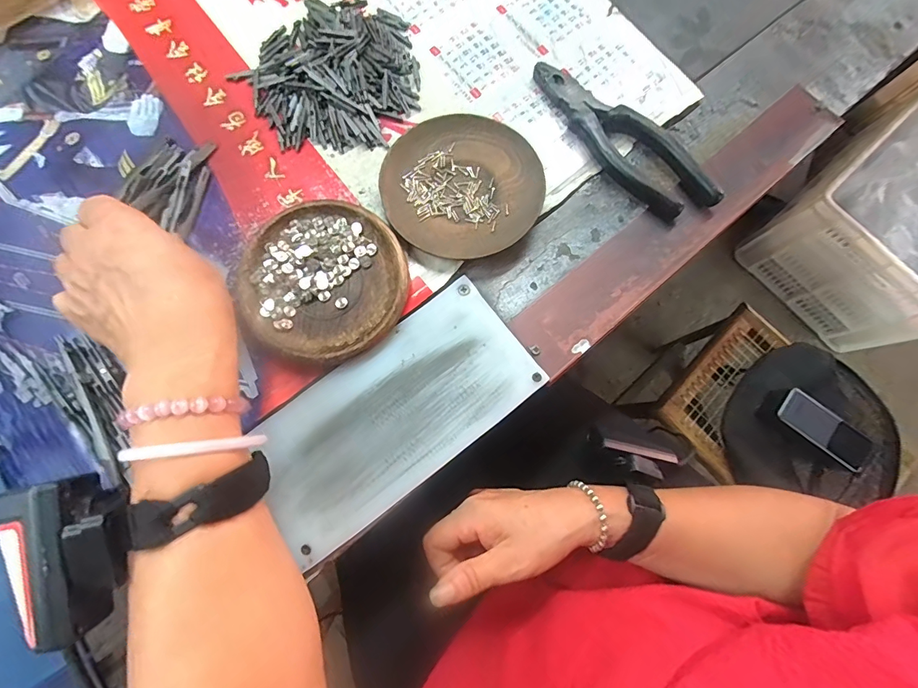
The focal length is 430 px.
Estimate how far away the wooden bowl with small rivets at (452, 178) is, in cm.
31.4
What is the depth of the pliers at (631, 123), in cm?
32.8
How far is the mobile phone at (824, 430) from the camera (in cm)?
59.4
